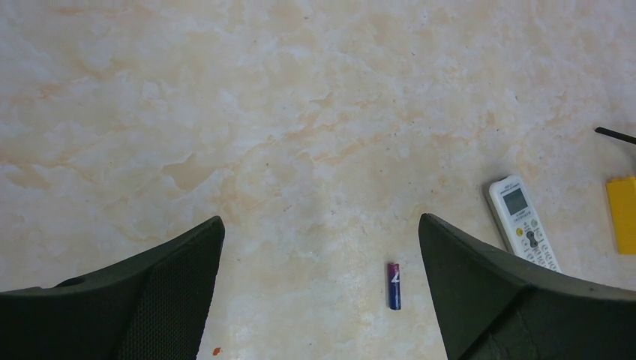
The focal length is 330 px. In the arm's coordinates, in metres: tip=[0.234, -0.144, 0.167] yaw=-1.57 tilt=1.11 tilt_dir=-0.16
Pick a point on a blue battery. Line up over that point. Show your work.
Blue battery: at (394, 266)
Going straight down, the gripper lands at: (270, 236)
Error right in the picture ≈ 0.121 m
Error up in the picture ≈ -0.028 m
Picture right, in the arm's axes = (cos(yaw), sin(yaw)) = (cos(-1.57), sin(-1.57)) = (0.001, -1.000)
Picture up, in the arm's axes = (-sin(yaw), cos(yaw)) = (1.000, 0.001)
Move = error right × picture right + error up × picture up = 0.121 × (0.001, -1.000) + (-0.028) × (1.000, 0.001) = (-0.028, -0.121) m
Goal = tip + move = (0.234, -0.144) + (-0.028, -0.121) = (0.206, -0.265) m
Length of the move = √((-0.028)² + (-0.121)²) = 0.124 m
Lined up to begin with (within 0.02 m)? 0.124 ≥ 0.02, so no
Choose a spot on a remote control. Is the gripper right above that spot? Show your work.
Remote control: at (515, 214)
Going straight down, the gripper lands at: (270, 236)
Error right in the picture ≈ 0.265 m
Error up in the picture ≈ 0.027 m
Picture right, in the arm's axes = (cos(yaw), sin(yaw)) = (cos(-1.57), sin(-1.57)) = (0.001, -1.000)
Picture up, in the arm's axes = (-sin(yaw), cos(yaw)) = (1.000, 0.001)
Move = error right × picture right + error up × picture up = 0.265 × (0.001, -1.000) + 0.027 × (1.000, 0.001) = (0.027, -0.265) m
Goal = tip + move = (0.234, -0.144) + (0.027, -0.265) = (0.261, -0.409) m
Length of the move = √(0.027² + (-0.265)²) = 0.266 m
Lined up (within 0.02 m)? 0.266 ≥ 0.02, so no
